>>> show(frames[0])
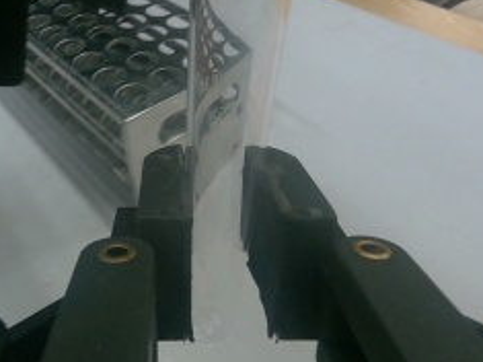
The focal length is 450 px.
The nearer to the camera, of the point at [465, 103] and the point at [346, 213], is the point at [346, 213].
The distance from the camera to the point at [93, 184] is 28.8 centimetres.
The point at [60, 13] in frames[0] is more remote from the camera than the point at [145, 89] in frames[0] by 6.1 centimetres.
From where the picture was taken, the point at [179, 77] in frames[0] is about 24.8 centimetres away.
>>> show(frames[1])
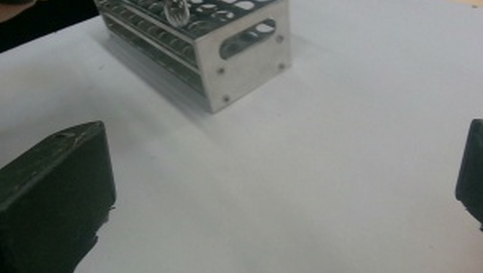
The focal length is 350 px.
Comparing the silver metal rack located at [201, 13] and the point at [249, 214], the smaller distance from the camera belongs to the point at [249, 214].
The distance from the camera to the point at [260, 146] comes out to 28.1 centimetres.
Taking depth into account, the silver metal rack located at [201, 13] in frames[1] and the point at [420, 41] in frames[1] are 22.9 centimetres apart.
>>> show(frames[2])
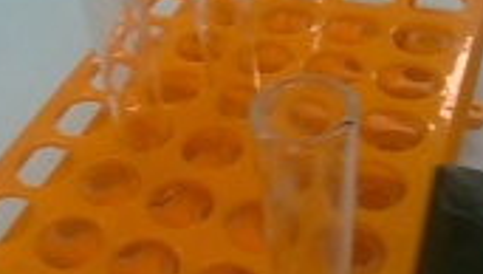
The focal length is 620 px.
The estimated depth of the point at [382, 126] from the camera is 18.7 centimetres.
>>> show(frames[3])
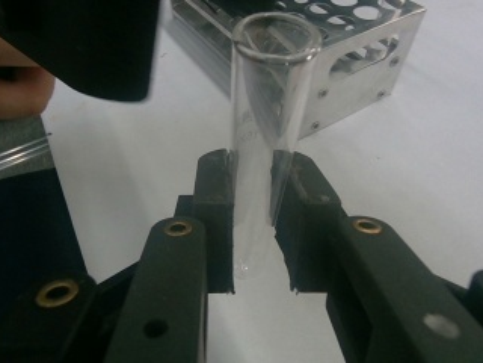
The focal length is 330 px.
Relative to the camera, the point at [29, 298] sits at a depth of 5.5 centimetres.
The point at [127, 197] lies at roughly 22.9 centimetres from the camera.
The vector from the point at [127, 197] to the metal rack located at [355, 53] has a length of 19.1 centimetres.
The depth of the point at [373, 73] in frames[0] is 38.9 centimetres.
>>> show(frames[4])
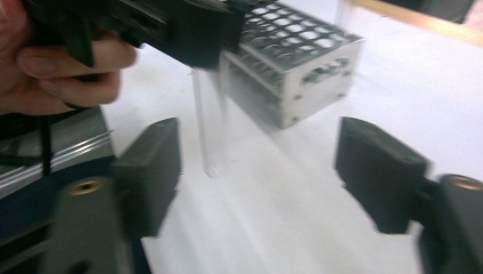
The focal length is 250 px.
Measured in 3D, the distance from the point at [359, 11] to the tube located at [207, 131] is 39.5 centimetres.
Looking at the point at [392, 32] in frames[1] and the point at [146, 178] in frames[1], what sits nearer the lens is the point at [146, 178] in frames[1].
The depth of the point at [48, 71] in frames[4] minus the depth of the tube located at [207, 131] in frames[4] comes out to -14.3 centimetres.
